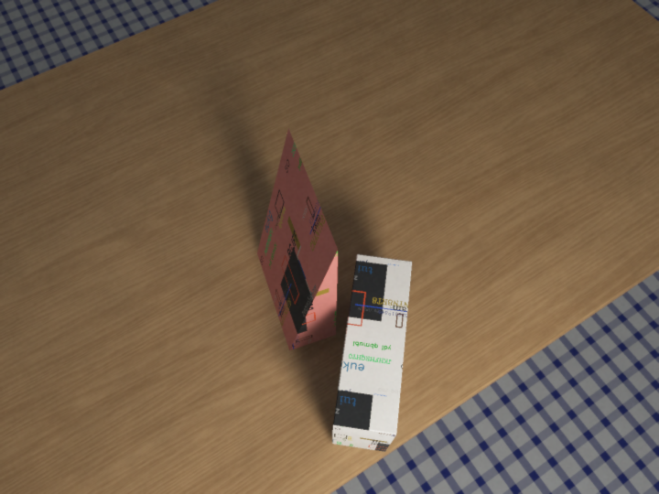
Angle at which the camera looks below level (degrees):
63
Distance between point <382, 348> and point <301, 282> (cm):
9.8
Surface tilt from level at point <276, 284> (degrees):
76
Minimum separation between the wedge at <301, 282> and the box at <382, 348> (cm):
1.3
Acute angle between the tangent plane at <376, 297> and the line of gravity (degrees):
90
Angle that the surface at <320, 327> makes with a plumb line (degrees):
0
